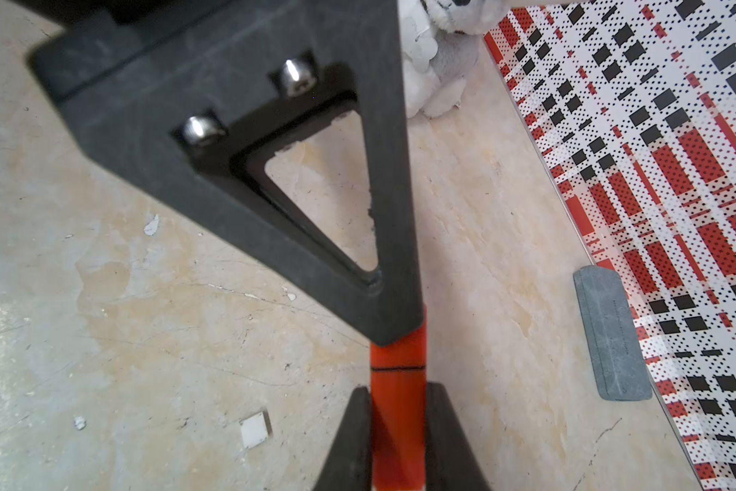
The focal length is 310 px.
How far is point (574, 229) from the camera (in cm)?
51.3
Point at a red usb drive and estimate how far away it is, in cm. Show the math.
Pixel: (397, 359)
Edge pixels: (372, 405), (425, 405)
Apparent size = 425 - 372 = 53 px
Real size ≈ 1.6 cm
Distance = focal length * real size / apparent size = 310 * 1.6 / 53 = 9.4 cm
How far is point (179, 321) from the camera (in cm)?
23.2
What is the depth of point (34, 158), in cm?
22.8
